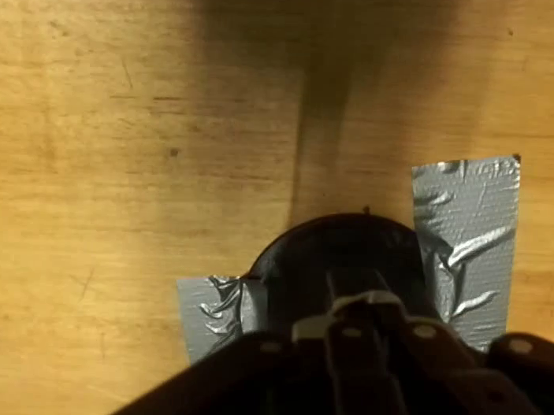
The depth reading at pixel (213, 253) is 27.2 centimeters.
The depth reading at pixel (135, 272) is 27.4 centimeters.
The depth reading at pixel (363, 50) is 23.9 centimeters.
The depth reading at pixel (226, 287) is 27.9 centimeters.
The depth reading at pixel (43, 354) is 28.9 centimeters.
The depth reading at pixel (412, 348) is 12.1 centimeters.
